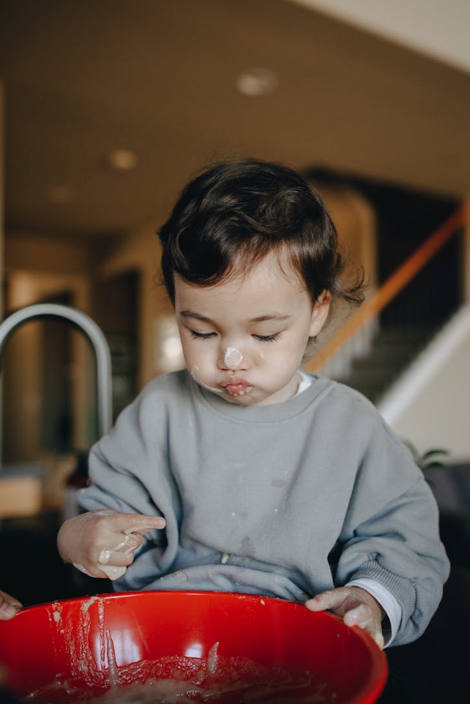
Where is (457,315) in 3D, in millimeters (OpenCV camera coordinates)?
(1987, -329, 5403)

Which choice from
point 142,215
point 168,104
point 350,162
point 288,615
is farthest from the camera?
point 142,215

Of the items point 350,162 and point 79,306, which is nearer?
point 350,162

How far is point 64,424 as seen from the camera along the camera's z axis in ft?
24.1

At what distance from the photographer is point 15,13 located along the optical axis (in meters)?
2.52

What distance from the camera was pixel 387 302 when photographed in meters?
5.75

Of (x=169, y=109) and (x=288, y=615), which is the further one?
(x=169, y=109)

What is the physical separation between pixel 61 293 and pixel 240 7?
18.8ft

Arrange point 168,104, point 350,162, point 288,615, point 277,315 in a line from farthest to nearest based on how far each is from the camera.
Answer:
point 350,162 → point 168,104 → point 277,315 → point 288,615

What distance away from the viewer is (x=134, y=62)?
294 cm

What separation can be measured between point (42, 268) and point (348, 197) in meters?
3.49

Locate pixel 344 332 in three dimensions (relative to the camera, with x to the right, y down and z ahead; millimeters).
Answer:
(916, -161, 5067)

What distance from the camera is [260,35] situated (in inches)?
107

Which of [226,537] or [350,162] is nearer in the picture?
[226,537]

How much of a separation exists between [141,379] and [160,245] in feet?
20.2

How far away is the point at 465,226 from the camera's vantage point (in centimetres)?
552

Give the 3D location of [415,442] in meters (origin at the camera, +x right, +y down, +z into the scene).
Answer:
(1.44, 0.73, 4.81)

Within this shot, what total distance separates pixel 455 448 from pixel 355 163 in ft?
8.18

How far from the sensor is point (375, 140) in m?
4.11

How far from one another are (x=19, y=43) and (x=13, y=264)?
4191mm

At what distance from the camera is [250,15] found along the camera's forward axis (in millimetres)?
2558

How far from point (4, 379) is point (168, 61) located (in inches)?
209

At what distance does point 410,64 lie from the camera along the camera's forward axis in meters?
2.99
